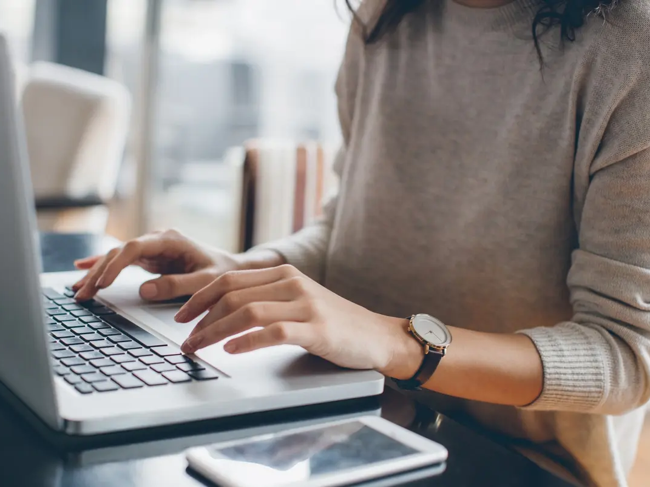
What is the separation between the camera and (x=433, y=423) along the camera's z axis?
560 millimetres

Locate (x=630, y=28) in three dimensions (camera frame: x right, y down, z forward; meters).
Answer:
(0.31, -0.22, 0.81)

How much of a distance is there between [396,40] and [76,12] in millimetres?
2558

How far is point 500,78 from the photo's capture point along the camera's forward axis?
3.12ft

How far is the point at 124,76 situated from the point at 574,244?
2969 mm

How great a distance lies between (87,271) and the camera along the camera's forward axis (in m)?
0.85

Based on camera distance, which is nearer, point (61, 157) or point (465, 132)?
point (465, 132)

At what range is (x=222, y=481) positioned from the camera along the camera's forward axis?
43cm

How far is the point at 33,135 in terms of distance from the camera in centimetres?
225

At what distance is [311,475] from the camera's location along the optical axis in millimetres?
440

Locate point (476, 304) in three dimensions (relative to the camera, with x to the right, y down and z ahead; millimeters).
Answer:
(179, 73, 948)

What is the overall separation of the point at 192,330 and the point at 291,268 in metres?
0.09

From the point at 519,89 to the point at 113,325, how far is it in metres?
0.54

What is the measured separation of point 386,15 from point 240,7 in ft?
8.20

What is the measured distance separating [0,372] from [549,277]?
60 cm

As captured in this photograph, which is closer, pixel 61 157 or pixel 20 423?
pixel 20 423

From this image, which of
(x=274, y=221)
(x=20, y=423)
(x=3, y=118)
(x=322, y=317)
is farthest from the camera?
(x=274, y=221)

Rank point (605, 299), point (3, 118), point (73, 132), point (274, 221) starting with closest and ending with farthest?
point (3, 118), point (605, 299), point (274, 221), point (73, 132)

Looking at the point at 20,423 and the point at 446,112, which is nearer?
the point at 20,423

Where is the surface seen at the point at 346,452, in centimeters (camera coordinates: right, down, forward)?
(1, 12, 47)

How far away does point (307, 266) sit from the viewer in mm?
1086

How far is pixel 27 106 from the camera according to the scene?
7.43 ft

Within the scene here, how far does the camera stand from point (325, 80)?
11.0 ft
